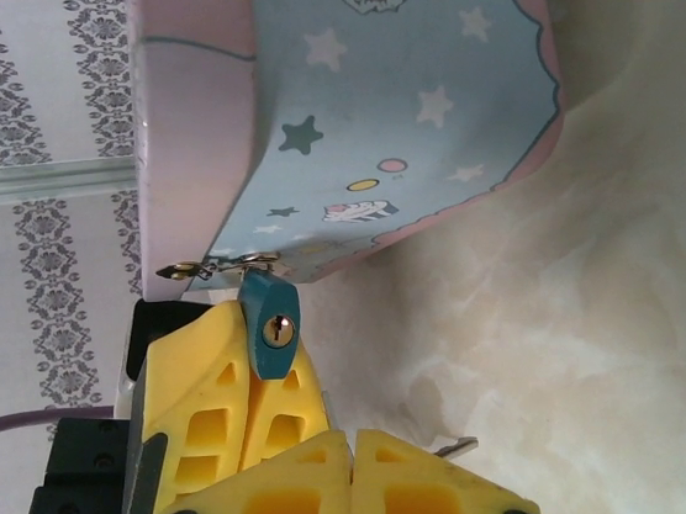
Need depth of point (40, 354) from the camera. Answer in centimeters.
65.9 centimeters
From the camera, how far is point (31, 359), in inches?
25.7 inches
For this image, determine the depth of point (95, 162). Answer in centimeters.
74.8 centimeters
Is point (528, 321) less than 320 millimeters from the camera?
yes
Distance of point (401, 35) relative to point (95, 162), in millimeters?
784 millimeters
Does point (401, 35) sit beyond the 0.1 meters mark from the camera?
no
